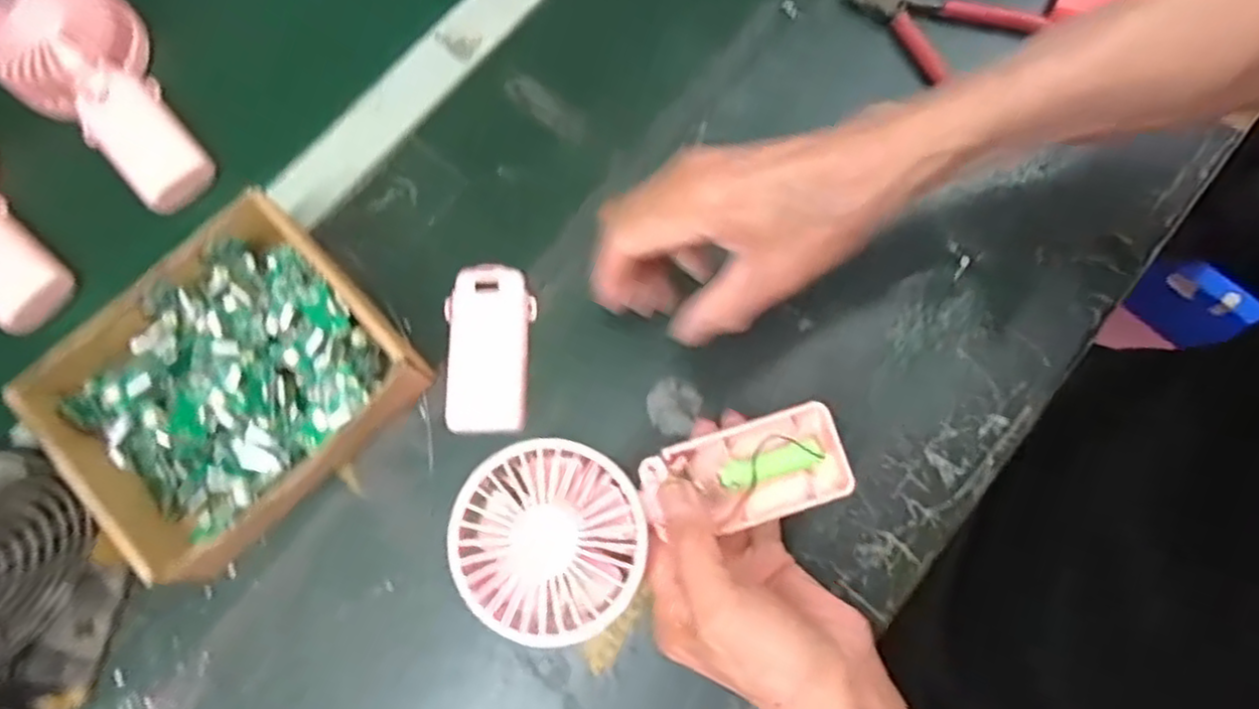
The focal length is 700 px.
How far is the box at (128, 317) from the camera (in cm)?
38.3
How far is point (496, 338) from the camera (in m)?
0.399
